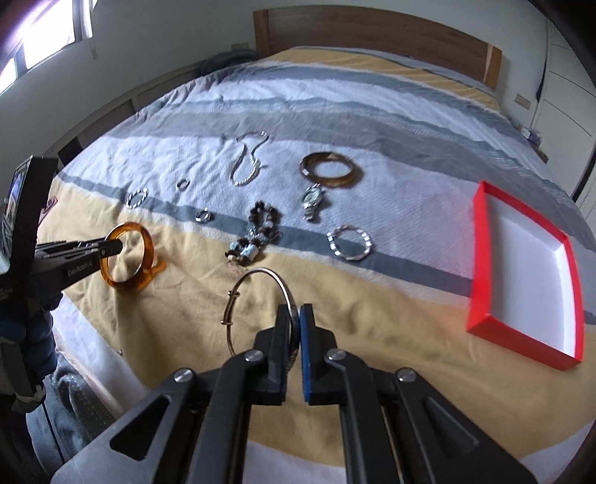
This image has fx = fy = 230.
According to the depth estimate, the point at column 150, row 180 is 31cm from the camera.
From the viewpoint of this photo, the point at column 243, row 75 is 87cm away.
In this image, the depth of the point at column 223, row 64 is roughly 124cm.
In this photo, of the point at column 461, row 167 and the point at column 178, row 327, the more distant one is the point at column 461, row 167.
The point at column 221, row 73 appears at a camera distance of 87cm.
